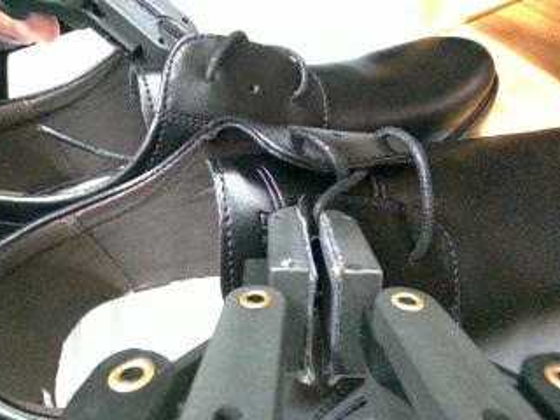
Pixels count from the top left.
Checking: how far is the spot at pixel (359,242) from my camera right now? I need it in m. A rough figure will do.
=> The spot at pixel (359,242) sits about 0.08 m away.
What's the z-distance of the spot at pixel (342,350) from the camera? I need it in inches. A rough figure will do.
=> Close to 3 in.
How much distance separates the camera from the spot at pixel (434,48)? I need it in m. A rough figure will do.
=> The camera is 0.21 m from the spot at pixel (434,48).
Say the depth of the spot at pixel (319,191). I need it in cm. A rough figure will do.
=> It's roughly 11 cm from the lens.
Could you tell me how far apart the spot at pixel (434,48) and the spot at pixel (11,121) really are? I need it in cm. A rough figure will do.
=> My estimate is 22 cm.
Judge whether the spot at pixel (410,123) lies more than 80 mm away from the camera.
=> yes
